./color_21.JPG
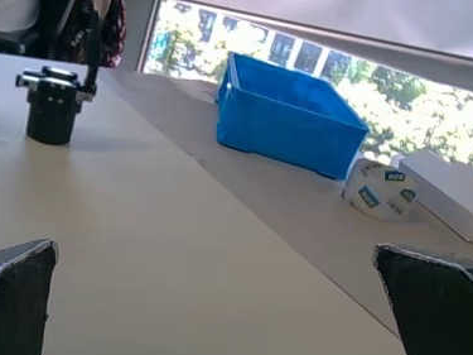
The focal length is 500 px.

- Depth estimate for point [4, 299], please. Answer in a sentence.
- I'd say 0.071 metres.
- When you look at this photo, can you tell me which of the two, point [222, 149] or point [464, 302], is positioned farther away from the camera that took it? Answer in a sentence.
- Point [222, 149] sits farther back.
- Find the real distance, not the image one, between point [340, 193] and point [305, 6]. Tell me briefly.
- Roughly 0.622 metres.
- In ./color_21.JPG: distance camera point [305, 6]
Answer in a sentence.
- I'd say 1.132 metres.
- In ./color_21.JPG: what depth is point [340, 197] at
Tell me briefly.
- 0.639 metres or so.
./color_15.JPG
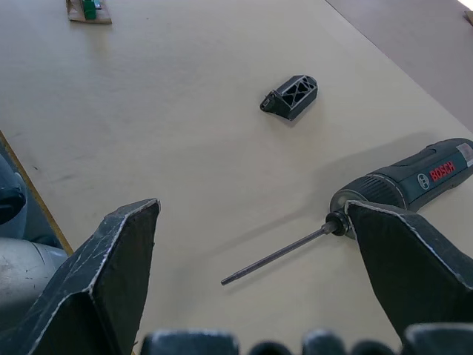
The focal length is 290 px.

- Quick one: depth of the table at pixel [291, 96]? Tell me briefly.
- 0.227 metres or so.
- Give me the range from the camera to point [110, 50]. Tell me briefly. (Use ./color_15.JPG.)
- 0.215 metres from the camera.
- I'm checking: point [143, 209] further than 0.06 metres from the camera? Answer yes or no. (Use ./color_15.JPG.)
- yes
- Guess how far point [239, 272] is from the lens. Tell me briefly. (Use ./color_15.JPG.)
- Approximately 0.159 metres.
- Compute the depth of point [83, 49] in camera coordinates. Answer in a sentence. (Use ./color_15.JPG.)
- The camera is 0.208 metres from point [83, 49].
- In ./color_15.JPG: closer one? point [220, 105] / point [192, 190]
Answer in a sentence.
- Point [192, 190] is closer to the camera.
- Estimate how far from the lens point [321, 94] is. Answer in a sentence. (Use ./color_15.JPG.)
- The depth is 0.258 metres.
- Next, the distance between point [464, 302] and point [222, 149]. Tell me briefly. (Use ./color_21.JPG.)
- Just about 0.589 metres.
